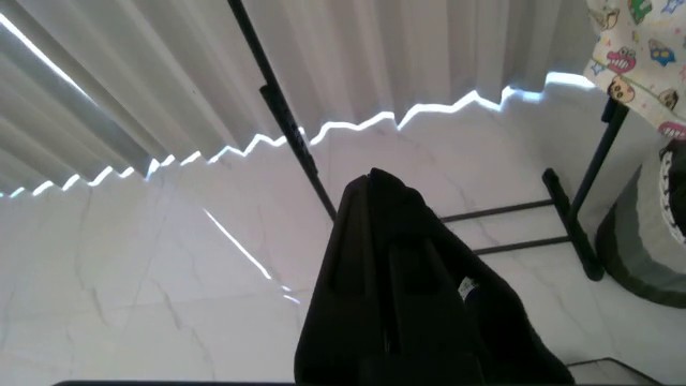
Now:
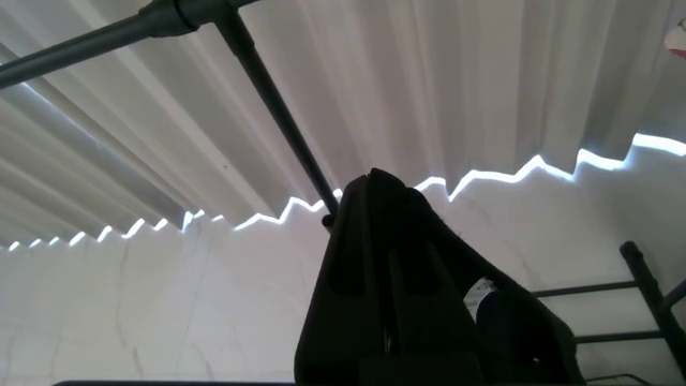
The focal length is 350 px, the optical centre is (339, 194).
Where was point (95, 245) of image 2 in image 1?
[60, 194]
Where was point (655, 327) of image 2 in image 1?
[565, 233]
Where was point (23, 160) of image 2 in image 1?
out of view
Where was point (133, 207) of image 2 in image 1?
[101, 153]
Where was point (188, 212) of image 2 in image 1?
[154, 160]
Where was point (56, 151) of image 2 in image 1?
[19, 82]
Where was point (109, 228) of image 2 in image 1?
[77, 176]
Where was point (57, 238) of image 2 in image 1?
[22, 188]
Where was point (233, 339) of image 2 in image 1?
[193, 267]
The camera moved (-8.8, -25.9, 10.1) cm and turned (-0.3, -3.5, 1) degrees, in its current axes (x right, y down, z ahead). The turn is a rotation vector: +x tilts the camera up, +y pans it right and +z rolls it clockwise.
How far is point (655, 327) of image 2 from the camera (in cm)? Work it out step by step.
Match in image 1: (565, 233)
Lens distortion: small
Without the rotation = (565, 233) rotated by (0.3, 3.5, -1) degrees = (597, 228)
Shift in y = 228 - 327 = -99 px
Pixels from centre = 228 - 194 = 34 px
Depth = (focal length * move down - pixels from centre * move ahead) / shift = (350 * (-25.9) - 34 * 10.1) / (-99) = (-9065 - 343.4) / (-99) = -9408.4 / (-99) = 95.0 cm
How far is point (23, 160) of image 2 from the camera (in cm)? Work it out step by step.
Match in image 1: out of view, so can't triangulate
Depth by eye ~ 134.6 cm
